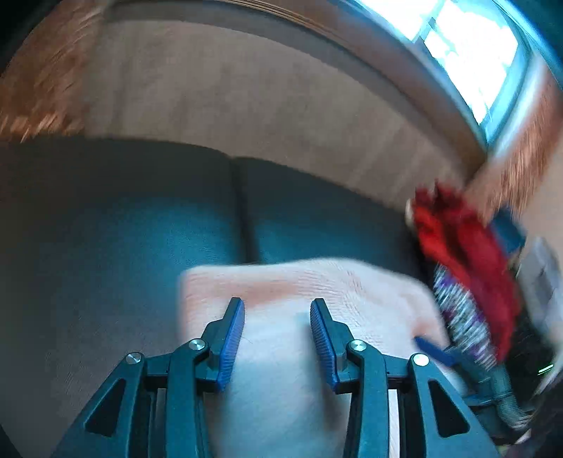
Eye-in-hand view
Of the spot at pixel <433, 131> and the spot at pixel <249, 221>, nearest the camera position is the spot at pixel <249, 221>.
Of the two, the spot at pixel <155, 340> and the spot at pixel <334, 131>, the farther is the spot at pixel <334, 131>.
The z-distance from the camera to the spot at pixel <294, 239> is 26 cm.
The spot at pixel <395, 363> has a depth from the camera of 7 cm.
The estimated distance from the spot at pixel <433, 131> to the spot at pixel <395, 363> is 73 cm.
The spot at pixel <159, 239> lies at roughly 18 cm from the camera.
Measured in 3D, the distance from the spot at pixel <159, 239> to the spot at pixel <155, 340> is 9 cm.
